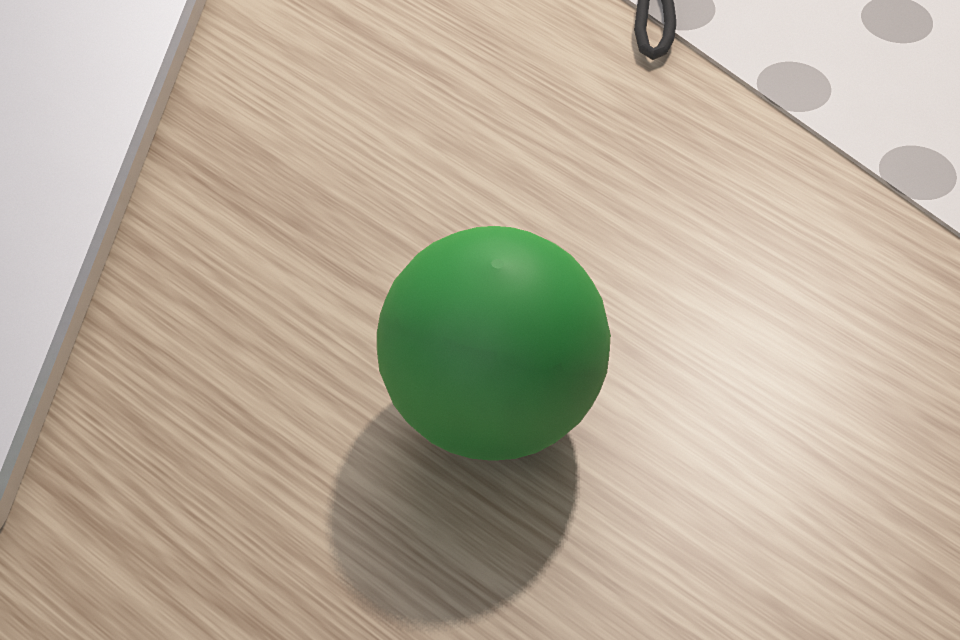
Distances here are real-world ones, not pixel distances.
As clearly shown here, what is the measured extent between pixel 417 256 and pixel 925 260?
0.501 feet

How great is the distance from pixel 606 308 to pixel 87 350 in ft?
0.448

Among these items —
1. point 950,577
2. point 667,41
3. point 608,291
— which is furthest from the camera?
point 667,41

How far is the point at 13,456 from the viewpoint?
1.523 ft

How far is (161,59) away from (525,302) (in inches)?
6.64

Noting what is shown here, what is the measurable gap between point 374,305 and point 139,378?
65 millimetres

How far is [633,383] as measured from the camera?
49.9cm

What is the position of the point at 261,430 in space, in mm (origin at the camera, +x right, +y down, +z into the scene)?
(-55, 28, 485)

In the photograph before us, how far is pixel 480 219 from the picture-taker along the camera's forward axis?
1.757 ft

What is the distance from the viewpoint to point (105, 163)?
0.529 meters

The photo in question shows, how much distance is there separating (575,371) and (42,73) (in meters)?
0.197

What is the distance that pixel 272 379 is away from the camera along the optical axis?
0.496 metres

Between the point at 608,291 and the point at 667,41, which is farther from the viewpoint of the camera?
the point at 667,41

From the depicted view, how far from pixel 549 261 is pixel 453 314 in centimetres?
2.7

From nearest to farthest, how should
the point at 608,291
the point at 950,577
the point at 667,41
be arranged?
the point at 950,577 → the point at 608,291 → the point at 667,41

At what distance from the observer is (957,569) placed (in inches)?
18.26

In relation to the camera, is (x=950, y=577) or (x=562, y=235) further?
(x=562, y=235)

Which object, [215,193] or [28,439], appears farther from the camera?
[215,193]

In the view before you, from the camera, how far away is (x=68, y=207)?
1.697 feet

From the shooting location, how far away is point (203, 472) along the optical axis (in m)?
0.476

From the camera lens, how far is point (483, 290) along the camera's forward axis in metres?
0.443

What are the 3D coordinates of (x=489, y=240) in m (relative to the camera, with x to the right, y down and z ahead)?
(0.002, -0.019, 0.454)

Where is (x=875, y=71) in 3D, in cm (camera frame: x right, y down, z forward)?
(11.8, -7.4, 57.9)
